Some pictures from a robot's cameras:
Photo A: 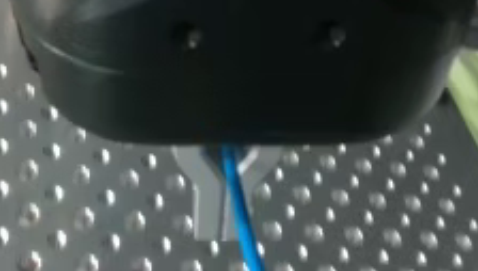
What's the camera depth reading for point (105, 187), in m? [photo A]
0.247 m.
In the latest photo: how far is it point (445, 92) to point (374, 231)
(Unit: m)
0.129 m.
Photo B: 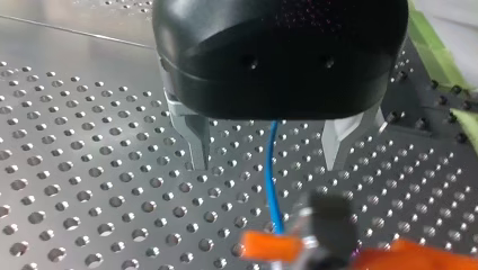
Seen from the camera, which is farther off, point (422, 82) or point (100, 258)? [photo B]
Point (422, 82).
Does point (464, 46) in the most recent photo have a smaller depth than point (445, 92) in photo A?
No.
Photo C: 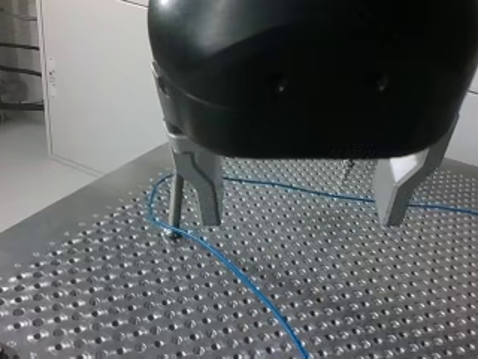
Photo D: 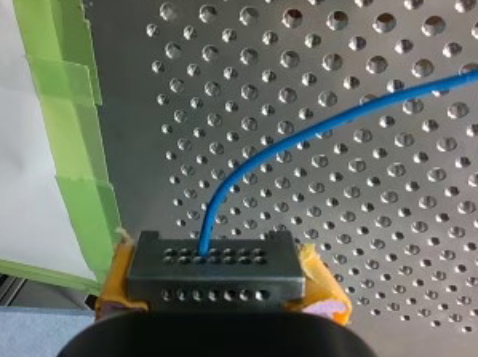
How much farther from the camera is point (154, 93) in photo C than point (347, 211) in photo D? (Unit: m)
1.282 m.
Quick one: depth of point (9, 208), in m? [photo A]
0.223 m.
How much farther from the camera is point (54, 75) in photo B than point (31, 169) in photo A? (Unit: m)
0.048 m.
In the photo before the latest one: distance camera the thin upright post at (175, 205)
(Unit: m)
0.466 m.
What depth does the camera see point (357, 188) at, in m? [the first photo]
0.306 m.
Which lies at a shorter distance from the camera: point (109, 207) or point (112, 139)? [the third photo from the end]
Point (109, 207).
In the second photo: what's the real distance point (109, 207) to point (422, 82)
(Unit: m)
0.363 m.
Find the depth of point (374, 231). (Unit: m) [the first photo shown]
0.291 m.
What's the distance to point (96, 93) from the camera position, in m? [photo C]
1.700 m.
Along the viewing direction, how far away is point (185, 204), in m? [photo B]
0.228 m.
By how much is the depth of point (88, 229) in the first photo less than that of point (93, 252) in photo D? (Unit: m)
0.160 m.
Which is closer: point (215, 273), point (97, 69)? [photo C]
Point (215, 273).
